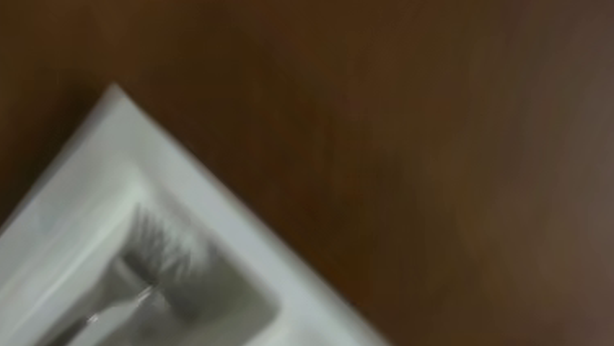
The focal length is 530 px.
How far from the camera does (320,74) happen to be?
0.256 m

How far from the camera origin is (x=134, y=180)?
25.1cm

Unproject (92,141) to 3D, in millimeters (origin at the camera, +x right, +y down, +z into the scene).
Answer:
(-99, -15, 233)

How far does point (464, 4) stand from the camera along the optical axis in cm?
24.4

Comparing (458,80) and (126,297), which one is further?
(126,297)

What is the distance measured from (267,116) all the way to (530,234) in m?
0.136

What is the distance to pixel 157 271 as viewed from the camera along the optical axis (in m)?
0.277

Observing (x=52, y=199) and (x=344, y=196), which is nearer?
(x=52, y=199)

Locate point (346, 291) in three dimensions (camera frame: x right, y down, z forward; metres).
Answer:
(0.019, 0.061, 0.277)

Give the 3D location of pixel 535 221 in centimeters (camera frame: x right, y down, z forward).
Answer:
(10.5, 2.2, 26.1)

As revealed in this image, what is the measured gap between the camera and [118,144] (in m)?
0.228

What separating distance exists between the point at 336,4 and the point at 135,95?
0.110 meters

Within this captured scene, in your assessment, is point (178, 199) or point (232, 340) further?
point (232, 340)

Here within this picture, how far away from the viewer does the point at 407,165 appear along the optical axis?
0.261 m

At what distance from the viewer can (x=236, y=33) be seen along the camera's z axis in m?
0.255

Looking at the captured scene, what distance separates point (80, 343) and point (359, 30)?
0.231 m

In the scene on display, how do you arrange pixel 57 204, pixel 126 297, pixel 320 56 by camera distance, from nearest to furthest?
pixel 57 204, pixel 320 56, pixel 126 297

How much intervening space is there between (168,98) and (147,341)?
0.136 metres

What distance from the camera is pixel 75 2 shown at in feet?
0.850

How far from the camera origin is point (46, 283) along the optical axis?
0.930ft

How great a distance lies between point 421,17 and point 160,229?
163 millimetres

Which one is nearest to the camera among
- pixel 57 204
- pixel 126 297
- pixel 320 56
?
pixel 57 204

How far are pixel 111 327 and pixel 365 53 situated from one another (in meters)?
0.202
